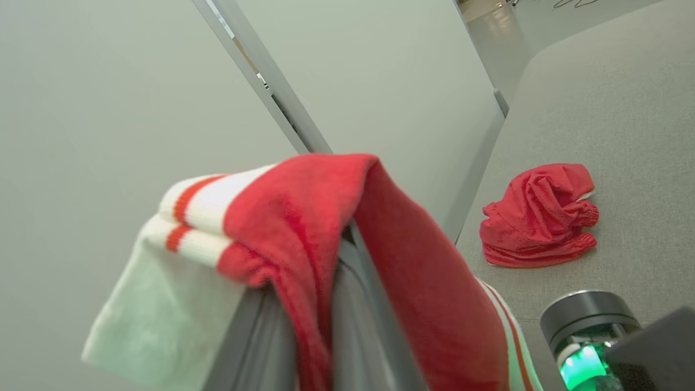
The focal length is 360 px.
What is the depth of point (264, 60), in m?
0.716
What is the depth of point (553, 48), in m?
1.140
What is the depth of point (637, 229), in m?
0.454
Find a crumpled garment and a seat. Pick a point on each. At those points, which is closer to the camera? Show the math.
Crumpled garment: pixel (538, 212), depth ≈ 47.7 cm
Seat: pixel (679, 102), depth ≈ 59.2 cm
Depths: 47.7 < 59.2
Closer to the camera: crumpled garment
